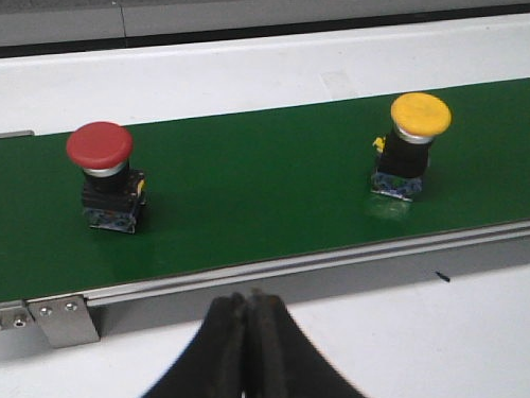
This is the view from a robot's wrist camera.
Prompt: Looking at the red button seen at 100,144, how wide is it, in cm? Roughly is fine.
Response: Approximately 4 centimetres.

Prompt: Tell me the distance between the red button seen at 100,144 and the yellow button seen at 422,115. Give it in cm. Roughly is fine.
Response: Approximately 21 centimetres.

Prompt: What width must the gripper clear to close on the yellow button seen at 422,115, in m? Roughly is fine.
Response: Approximately 0.04 metres.

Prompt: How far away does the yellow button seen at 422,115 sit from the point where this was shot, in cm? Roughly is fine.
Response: Approximately 34 centimetres.

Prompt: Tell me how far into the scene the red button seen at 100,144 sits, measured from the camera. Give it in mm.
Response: Approximately 314 millimetres.

